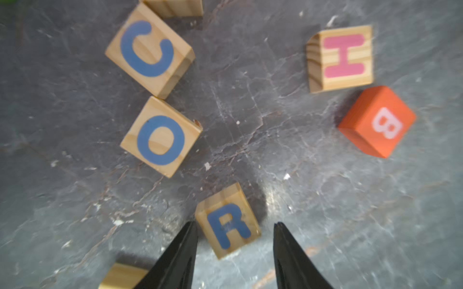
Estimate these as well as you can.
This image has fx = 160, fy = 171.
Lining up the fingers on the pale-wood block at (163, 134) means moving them 3.6cm left and 5.3cm up.
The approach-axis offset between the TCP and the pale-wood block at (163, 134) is 1.3cm.
